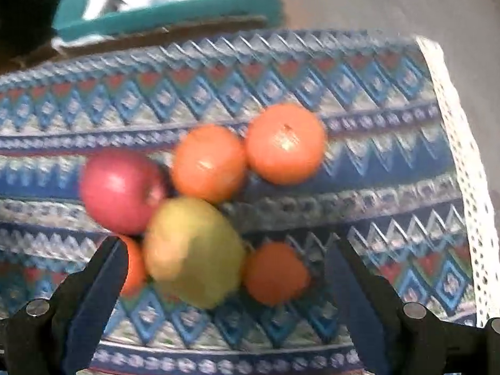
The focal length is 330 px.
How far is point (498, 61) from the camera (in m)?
0.753
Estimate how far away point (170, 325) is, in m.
0.240
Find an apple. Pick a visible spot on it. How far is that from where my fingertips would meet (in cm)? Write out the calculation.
Where the fingertips would meet: pixel (227, 250), depth ≈ 12.9 cm
Apple: pixel (122, 191), depth ≈ 23.3 cm
Forward = object depth - fingertip depth = 23.3 - 12.9 = 10.4 cm
Right of the fingertips ≈ -7.6 cm
Down from the fingertips ≈ -1.3 cm
Distance = √(forward² + right² + down²) = √(10.4² + (-7.6)² + (-1.3)²) = 12.9 cm
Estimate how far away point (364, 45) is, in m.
0.308
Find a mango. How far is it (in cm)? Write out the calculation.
Pixel: (194, 249)
Edge pixels: (144, 234), (242, 268)
Apparent span = √((242 - 144)² + (268 - 234)²) = 104 px
Actual span ≈ 7.4 cm
Depth = focal length · actual span / apparent span = 330 · 7.4 / 104 = 23.5 cm
